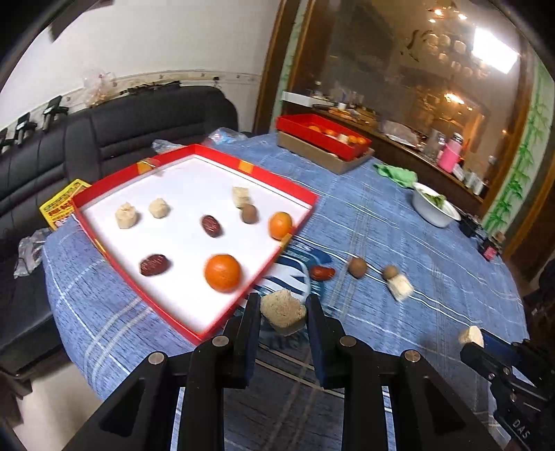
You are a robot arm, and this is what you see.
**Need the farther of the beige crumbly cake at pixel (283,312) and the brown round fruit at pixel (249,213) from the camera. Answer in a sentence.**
Depth comparison of the beige crumbly cake at pixel (283,312) and the brown round fruit at pixel (249,213): the farther is the brown round fruit.

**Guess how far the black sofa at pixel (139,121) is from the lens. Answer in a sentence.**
Along the camera's viewing axis, the black sofa at pixel (139,121) is 77.1 centimeters out.

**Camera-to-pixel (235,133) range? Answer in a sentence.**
Judging by eye, pixel (235,133) is 96.5 centimeters from the camera.

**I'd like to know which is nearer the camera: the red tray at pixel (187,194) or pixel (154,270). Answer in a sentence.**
Comparing how far the red tray at pixel (187,194) and pixel (154,270) are from the camera, the nearer is pixel (154,270).

